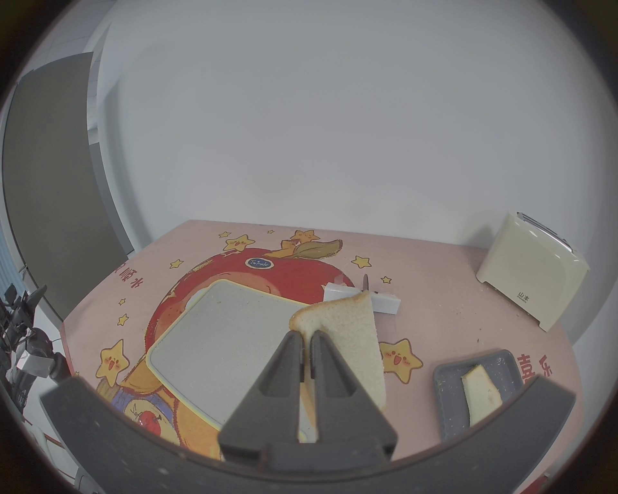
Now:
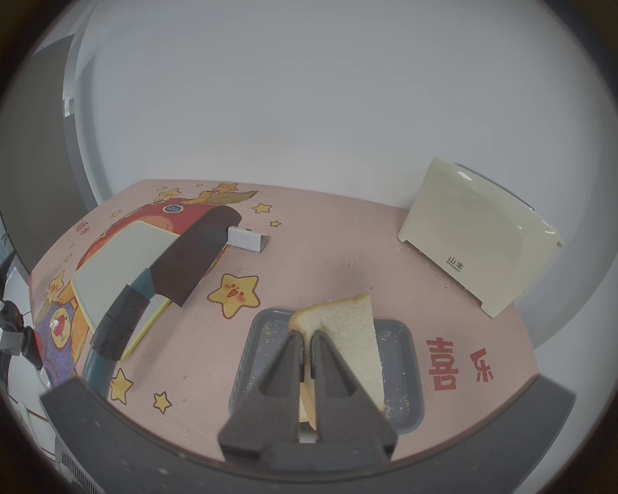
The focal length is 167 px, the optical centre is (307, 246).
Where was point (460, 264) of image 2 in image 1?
[526, 297]
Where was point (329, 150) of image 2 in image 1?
[410, 199]
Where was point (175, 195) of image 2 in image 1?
[248, 243]
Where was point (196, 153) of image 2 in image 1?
[264, 198]
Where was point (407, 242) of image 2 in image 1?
[486, 283]
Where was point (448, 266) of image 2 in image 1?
[518, 299]
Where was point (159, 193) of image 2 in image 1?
[225, 240]
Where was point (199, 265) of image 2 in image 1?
hidden
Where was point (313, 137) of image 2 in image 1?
[396, 188]
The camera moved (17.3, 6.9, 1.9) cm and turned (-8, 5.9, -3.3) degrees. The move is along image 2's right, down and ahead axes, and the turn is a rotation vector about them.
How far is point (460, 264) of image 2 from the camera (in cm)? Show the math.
Same point in image 1: (526, 297)
Lens distortion: too large to triangulate
Estimated depth ≈ 19.8 cm
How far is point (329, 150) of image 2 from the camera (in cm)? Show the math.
Same point in image 1: (410, 199)
Lens distortion: too large to triangulate
Estimated depth ≈ 35.4 cm
